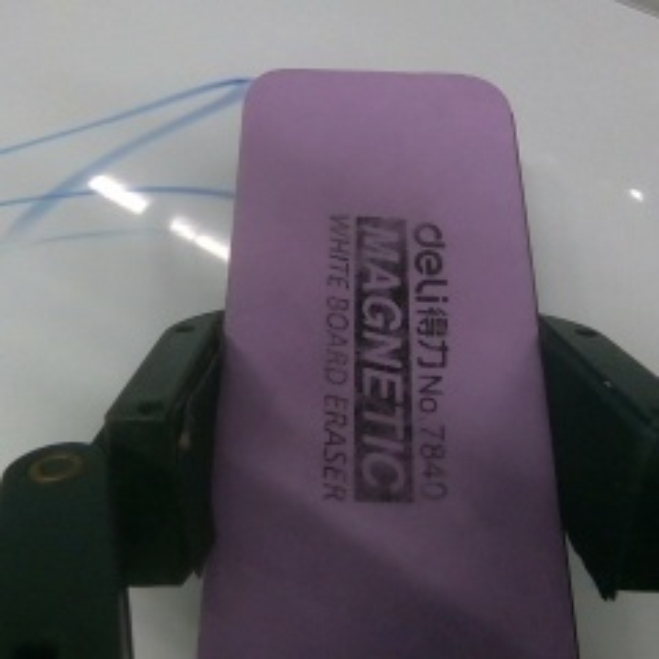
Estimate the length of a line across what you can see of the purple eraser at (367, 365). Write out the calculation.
True size ≈ 4.3 cm
Edges: (226, 365), (539, 365)
Size in the image = 539 − 226 = 313 px
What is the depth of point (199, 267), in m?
0.13
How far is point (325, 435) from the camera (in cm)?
7.8
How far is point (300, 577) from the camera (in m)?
0.07
